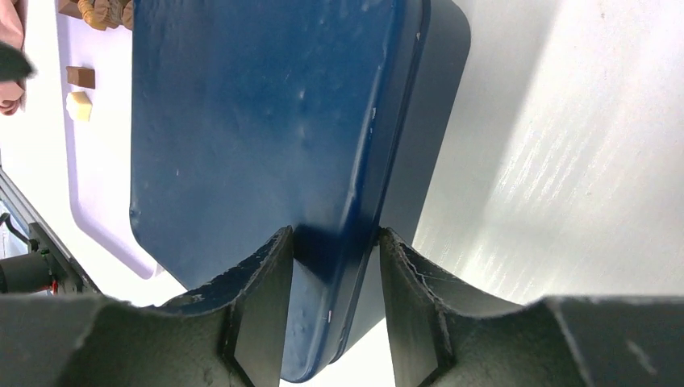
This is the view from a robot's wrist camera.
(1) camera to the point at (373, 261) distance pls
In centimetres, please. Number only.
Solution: 14.8
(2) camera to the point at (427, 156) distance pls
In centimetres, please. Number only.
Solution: 16.2
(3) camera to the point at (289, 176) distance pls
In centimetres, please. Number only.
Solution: 14.5
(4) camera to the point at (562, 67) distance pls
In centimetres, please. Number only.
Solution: 14.1
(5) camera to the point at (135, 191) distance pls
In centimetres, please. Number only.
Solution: 23.6
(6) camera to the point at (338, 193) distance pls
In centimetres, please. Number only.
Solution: 12.9
